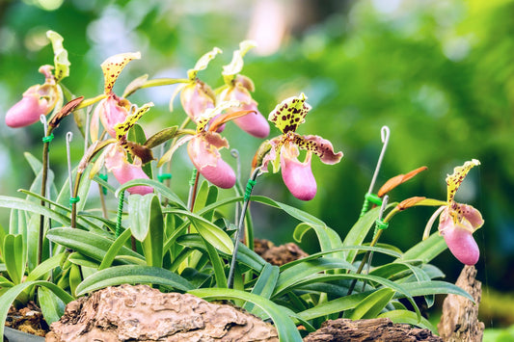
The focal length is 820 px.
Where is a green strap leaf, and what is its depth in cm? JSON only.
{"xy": [132, 278], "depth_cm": 65.8}
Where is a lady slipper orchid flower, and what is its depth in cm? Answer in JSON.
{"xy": [292, 145], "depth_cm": 66.8}
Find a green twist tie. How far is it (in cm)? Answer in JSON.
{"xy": [120, 214], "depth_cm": 70.4}
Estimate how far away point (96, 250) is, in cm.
69.1
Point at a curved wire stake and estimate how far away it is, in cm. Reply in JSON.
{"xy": [241, 223], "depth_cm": 67.2}
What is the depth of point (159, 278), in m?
0.669
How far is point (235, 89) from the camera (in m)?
0.769
